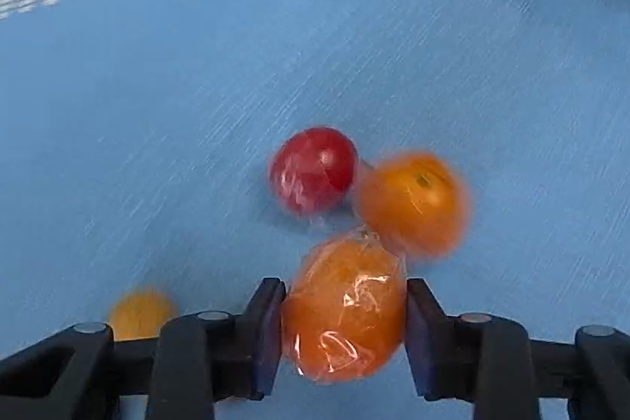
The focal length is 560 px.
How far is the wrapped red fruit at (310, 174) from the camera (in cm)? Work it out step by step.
Physical span ≈ 3.2 cm
Edges: (286, 208), (342, 133)
Span in the image = √((342 - 286)² + (208 - 133)²) = 94 px
Depth = focal length × physical span / span in the image = 560 × 3.2 / 94 = 19.1 cm
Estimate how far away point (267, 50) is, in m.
0.235
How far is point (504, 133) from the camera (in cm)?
20.8
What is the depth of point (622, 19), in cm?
22.5
